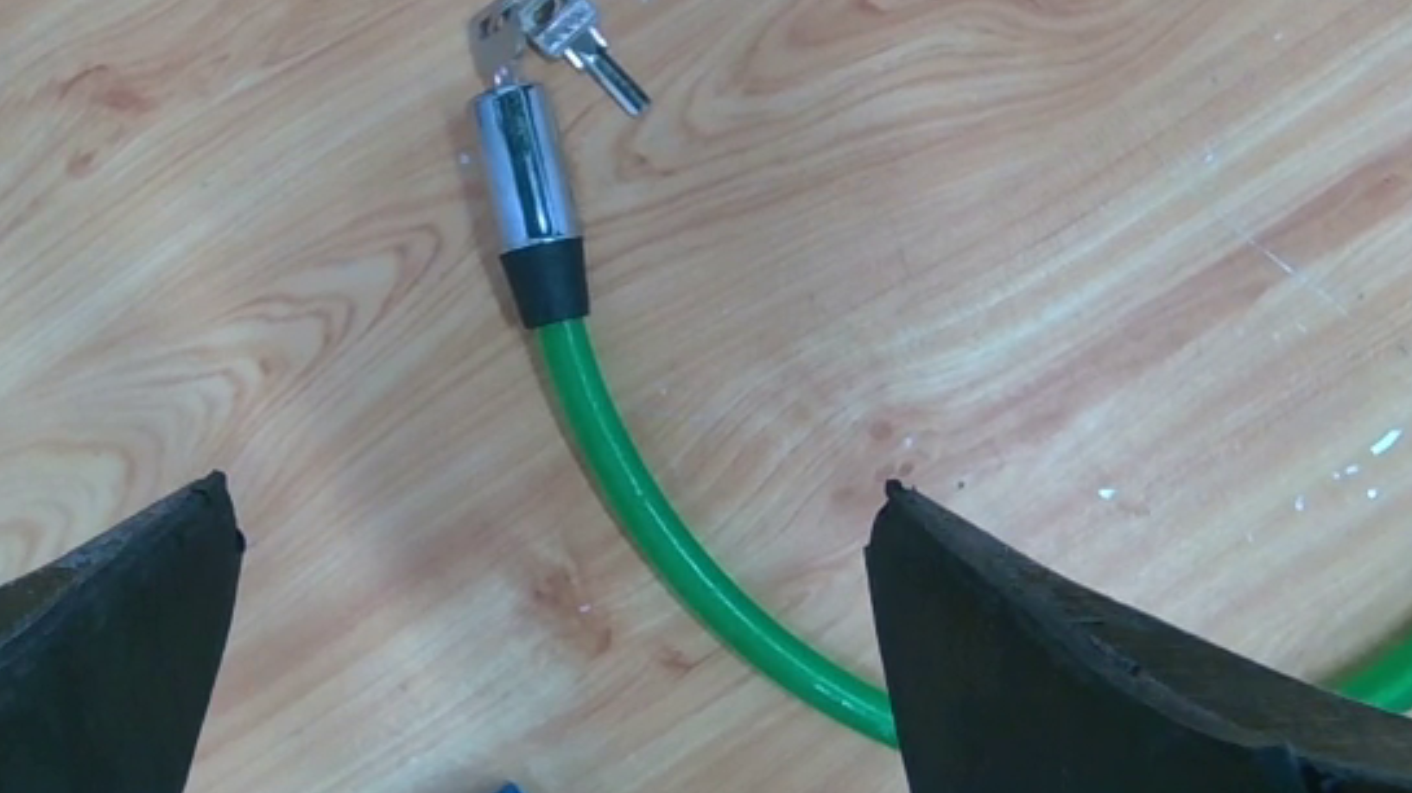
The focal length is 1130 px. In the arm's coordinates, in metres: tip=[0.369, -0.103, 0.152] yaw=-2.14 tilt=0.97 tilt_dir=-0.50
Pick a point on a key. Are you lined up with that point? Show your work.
Key: pixel (555, 9)
Spot straight below the gripper: (602, 484)
Offset right in the image ≈ -0.014 m
Offset up in the image ≈ 0.122 m
Image right, in the arm's axes = (cos(yaw), sin(yaw)) = (cos(-2.14), sin(-2.14)) = (-0.539, -0.842)
Image up, in the arm's axes = (-sin(yaw), cos(yaw)) = (0.842, -0.539)
Move = offset right · image right + offset up · image up = -0.014 · (-0.539, -0.842) + 0.122 · (0.842, -0.539) = (0.110, -0.054) m
Goal = tip + move = (0.369, -0.103) + (0.110, -0.054) = (0.479, -0.157) m
Length of the move = √(0.110² + (-0.054)²) = 0.123 m
Lined up (within 0.02 m)? 0.123 ≥ 0.02, so no
